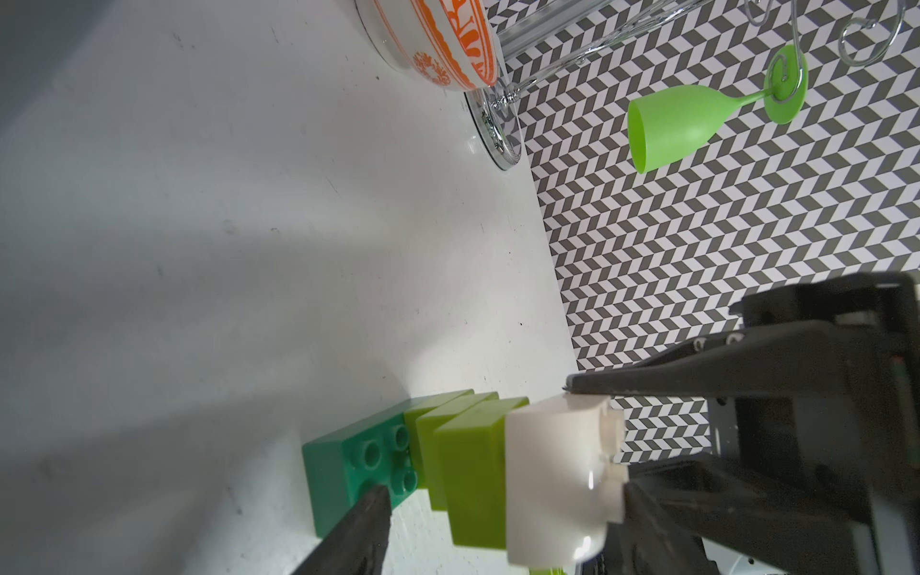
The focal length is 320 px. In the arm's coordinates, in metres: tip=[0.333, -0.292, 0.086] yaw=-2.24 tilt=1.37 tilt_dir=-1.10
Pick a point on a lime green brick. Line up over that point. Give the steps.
Lime green brick: pixel (471, 436)
Spot straight below the gripper: (489, 491)
Error right in the image ≈ -0.011 m
Error up in the image ≈ 0.012 m
Image right, in the arm's axes = (cos(yaw), sin(yaw)) = (cos(-2.24), sin(-2.24)) = (-0.620, -0.784)
Image up, in the arm's axes = (-sin(yaw), cos(yaw)) = (0.784, -0.620)
Move = error right * image right + error up * image up = -0.011 * (-0.620, -0.784) + 0.012 * (0.784, -0.620) = (0.016, 0.001) m
New position = tip + move = (0.333, -0.292) + (0.016, 0.001) = (0.349, -0.291) m
Distance to move = sqrt(0.016^2 + 0.001^2) = 0.016 m
Lined up before the move (within 0.02 m)? 0.016 < 0.02, so yes
